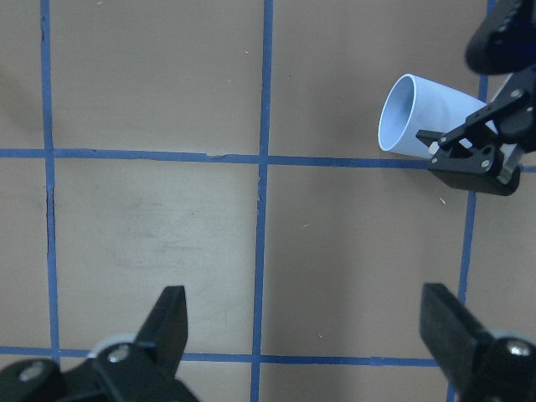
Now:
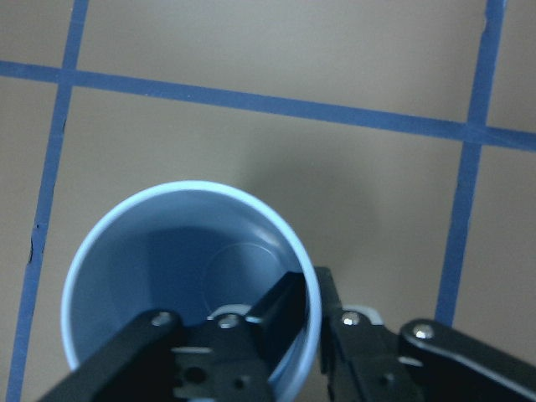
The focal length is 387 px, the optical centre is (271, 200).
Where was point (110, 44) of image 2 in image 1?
out of view
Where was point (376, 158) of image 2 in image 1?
out of view
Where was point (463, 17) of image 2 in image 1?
out of view
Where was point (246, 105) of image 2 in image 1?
out of view
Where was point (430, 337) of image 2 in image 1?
on the gripper
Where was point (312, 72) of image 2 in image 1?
out of view
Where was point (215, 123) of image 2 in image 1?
out of view
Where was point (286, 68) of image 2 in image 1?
out of view
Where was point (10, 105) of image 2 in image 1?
out of view
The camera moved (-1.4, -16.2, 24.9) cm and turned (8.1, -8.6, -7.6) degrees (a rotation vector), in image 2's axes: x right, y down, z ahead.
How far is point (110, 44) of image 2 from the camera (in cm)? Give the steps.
Same point in image 1: out of view, so can't triangulate
Depth by eye ≈ 23.7 cm
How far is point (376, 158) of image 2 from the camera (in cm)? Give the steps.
Same point in image 1: out of view, so can't triangulate
Depth by eye ≈ 21.1 cm
